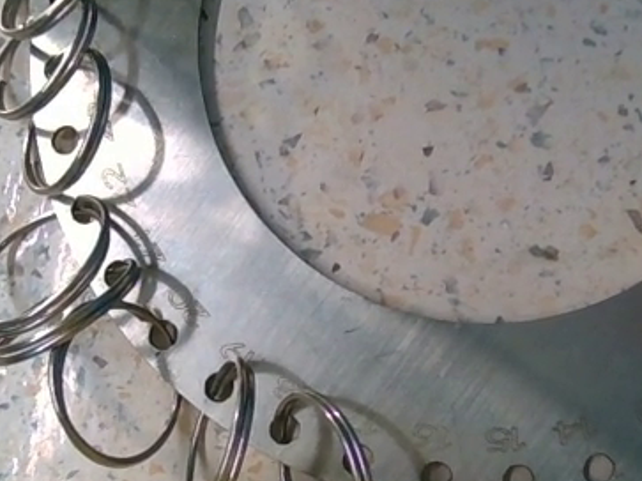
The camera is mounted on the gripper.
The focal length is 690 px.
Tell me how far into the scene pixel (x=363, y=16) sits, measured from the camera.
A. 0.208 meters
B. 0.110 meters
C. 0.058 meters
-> B.
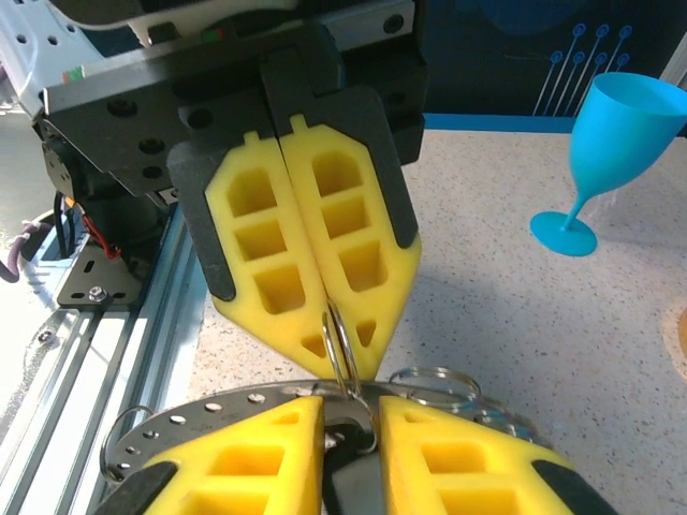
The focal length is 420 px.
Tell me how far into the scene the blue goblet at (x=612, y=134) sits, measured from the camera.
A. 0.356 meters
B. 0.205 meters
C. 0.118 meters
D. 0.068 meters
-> A.
